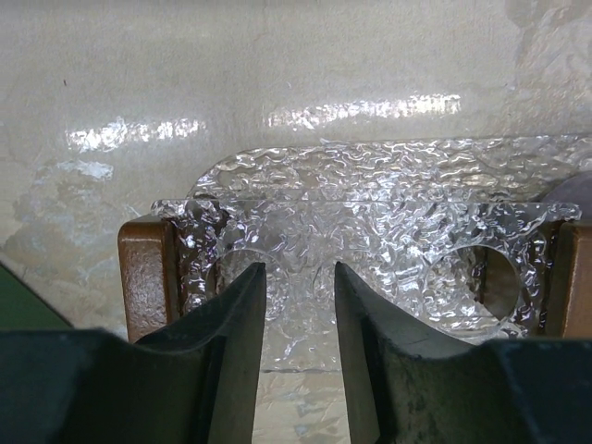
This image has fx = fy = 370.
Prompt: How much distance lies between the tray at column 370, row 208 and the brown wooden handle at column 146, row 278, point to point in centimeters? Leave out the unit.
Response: 9.1

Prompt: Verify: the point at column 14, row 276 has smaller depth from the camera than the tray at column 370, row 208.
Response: nope

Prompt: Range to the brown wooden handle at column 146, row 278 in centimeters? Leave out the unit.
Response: 14.0

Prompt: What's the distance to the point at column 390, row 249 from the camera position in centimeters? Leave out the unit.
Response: 14.9

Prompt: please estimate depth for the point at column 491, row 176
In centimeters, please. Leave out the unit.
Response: 20.8

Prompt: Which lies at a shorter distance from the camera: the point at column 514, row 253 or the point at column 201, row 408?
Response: point at column 201, row 408

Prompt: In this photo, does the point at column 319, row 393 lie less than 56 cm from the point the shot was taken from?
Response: yep

